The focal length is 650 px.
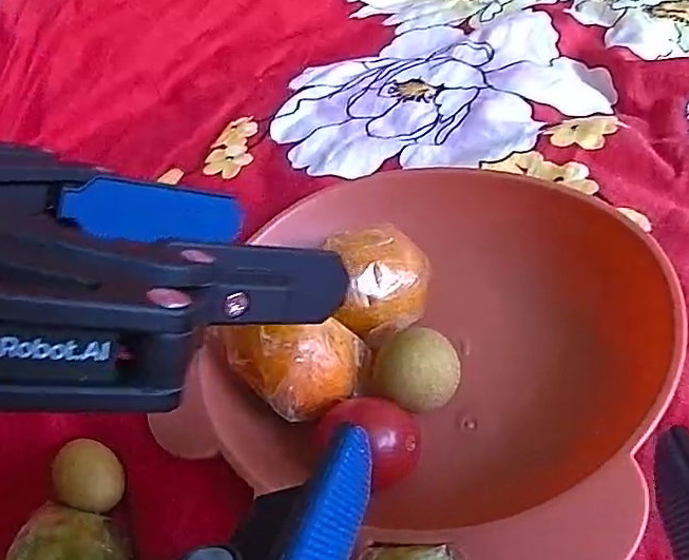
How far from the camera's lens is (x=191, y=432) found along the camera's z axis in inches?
7.73

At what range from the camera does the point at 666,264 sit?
0.566 feet

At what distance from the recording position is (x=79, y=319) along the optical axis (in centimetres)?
9.6

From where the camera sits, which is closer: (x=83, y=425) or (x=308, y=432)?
(x=308, y=432)

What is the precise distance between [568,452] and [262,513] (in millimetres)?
96

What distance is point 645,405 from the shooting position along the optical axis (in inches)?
5.91

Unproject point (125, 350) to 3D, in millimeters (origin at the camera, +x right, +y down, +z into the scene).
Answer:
(-38, 12, 107)

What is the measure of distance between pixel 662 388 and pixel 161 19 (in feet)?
1.147

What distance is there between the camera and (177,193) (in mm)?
198

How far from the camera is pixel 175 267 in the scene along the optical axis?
11.7 centimetres

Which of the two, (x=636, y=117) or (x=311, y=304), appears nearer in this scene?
(x=311, y=304)

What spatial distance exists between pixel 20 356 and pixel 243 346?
0.327 feet

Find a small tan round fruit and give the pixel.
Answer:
[89,476]

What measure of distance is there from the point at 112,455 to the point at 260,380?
0.065 meters

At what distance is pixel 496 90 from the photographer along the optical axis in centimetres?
28.8

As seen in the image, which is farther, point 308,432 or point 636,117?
point 636,117

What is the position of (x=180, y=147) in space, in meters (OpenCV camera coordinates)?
(-0.085, -0.066, 0.319)

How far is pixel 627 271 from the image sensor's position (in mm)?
184
